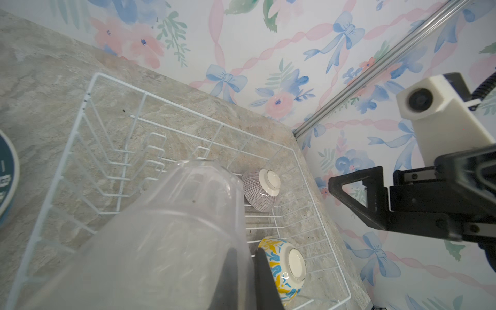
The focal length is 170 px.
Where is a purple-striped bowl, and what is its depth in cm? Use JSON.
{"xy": [261, 189], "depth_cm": 40.7}
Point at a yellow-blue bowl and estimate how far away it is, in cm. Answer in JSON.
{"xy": [284, 265], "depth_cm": 32.7}
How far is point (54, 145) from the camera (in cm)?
26.4
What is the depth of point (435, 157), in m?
0.173
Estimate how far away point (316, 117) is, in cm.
85.7
